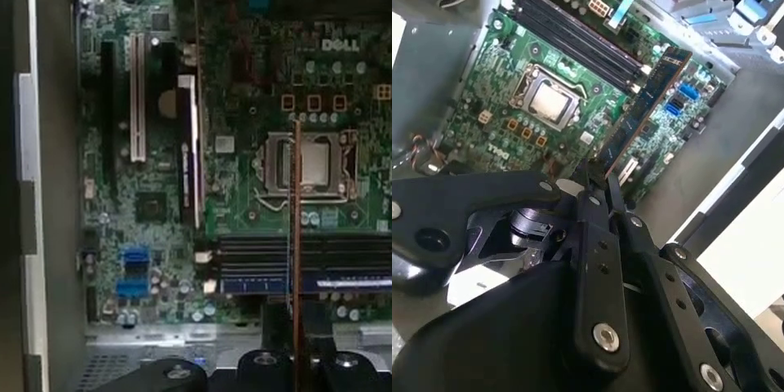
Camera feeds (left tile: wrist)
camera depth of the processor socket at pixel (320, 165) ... 37.5 cm
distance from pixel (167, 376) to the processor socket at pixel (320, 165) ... 28.6 cm
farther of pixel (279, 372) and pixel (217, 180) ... pixel (217, 180)
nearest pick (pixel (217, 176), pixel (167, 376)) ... pixel (167, 376)
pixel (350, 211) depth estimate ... 38.5 cm
